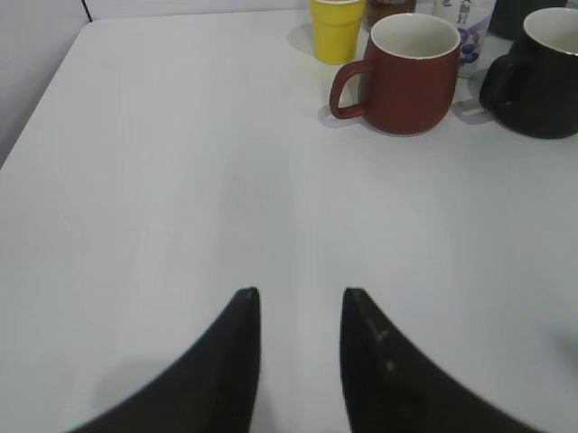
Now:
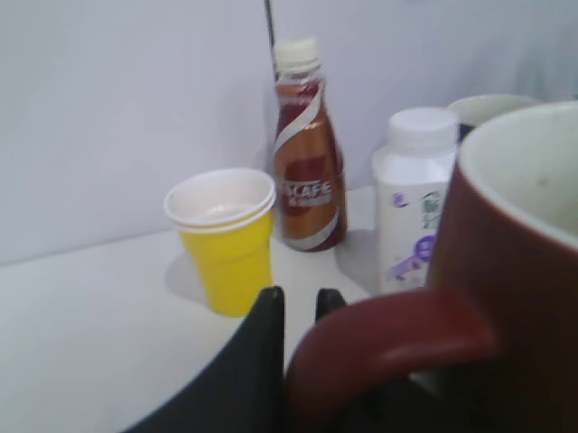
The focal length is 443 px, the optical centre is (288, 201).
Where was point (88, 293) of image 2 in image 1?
[240, 40]
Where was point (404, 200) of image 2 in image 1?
[449, 2]
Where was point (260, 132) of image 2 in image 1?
out of view
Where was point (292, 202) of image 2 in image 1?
out of view
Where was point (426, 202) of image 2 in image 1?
[462, 5]
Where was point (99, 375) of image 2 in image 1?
[255, 80]
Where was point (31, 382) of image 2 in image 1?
[218, 77]
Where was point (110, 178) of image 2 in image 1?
out of view
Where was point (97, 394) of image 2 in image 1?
[255, 87]
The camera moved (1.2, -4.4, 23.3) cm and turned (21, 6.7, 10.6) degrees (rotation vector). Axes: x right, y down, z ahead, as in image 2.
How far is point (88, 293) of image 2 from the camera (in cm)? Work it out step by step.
Same point in image 1: (240, 40)
Lens distortion: small
Without the rotation = (240, 40) rotated by (-21, -6.7, -10.6) degrees = (177, 222)
Disparity in x = 177 - 88 = 89 px
Pixels from centre = 177 - 288 = -111 px
Depth = (focal length · move right - pixels from centre · move ahead) / disparity = (443 · 1.2 - (-111) · 23.3) / 89 = (531.6 - (-2586.3)) / 89 = 3117.9 / 89 = 35.0 cm
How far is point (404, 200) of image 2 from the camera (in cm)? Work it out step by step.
Same point in image 1: (449, 2)
Lens distortion: small
Without the rotation = (449, 2) rotated by (-21, -6.7, -10.6) degrees = (360, 161)
Disparity in x = 360 - 404 = -44 px
Pixels from centre = 360 - 288 = 72 px
Depth = (focal length · move right - pixels from centre · move ahead) / disparity = (443 · 1.2 - 72 · 23.3) / (-44) = (531.6 - 1677.6) / (-44) = -1146 / (-44) = 26.0 cm
